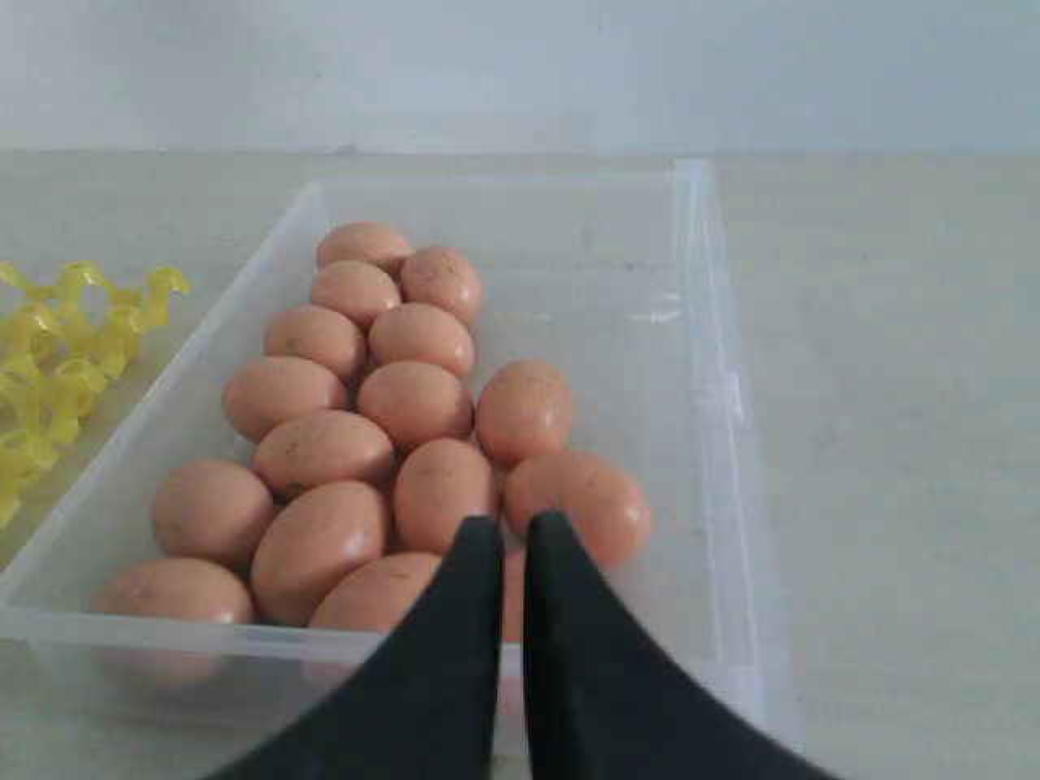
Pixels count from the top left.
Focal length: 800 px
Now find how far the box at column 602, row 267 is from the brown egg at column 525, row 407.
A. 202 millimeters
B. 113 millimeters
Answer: A
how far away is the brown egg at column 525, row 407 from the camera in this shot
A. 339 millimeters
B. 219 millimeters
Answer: A
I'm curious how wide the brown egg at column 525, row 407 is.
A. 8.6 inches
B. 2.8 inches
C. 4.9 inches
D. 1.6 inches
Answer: D
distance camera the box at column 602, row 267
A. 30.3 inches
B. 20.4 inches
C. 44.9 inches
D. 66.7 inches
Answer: B
